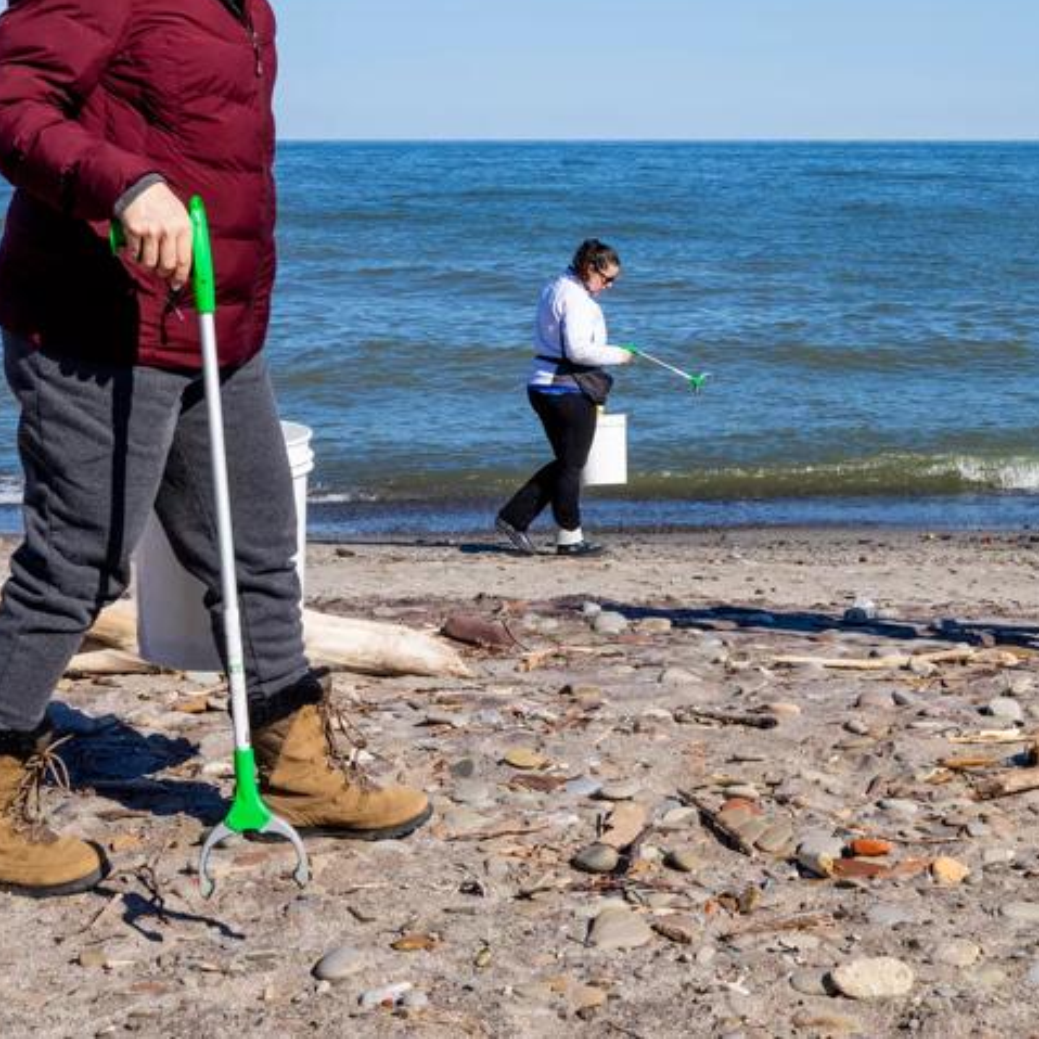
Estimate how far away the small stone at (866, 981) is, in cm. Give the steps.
Endpoints: (827, 978), (916, 978)
Actual size ≈ 14.8 cm
Size in the image = 916 − 827 = 89 px
Focal length ≈ 2040 px
Depth = focal length × actual size ÷ size in the image = 2040 × 14.8 ÷ 89 = 339.2 cm
